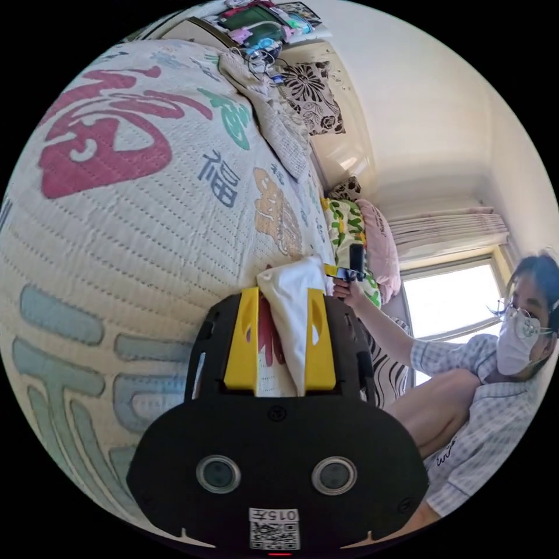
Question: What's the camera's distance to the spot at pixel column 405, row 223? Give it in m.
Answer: 1.555 metres

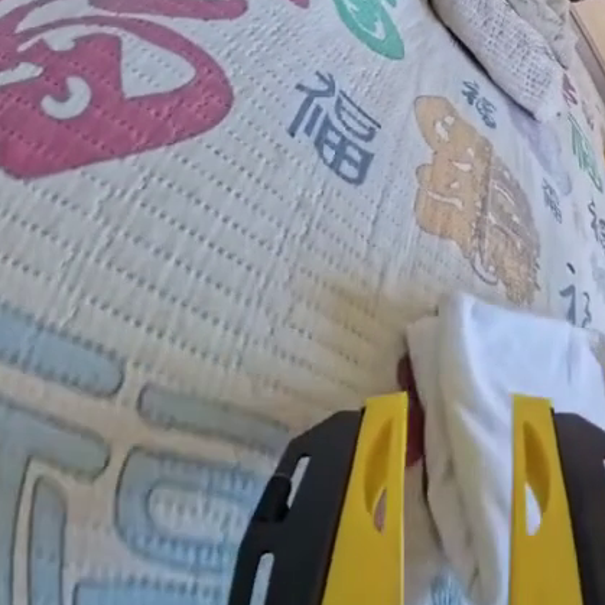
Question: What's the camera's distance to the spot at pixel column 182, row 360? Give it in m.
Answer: 0.163 metres

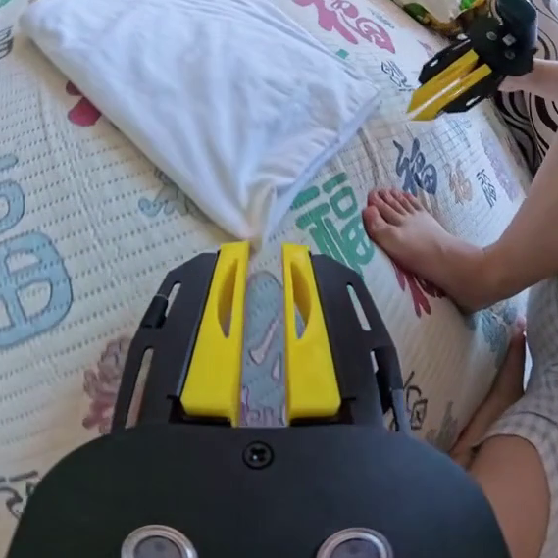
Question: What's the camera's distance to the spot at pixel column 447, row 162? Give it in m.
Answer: 0.374 metres

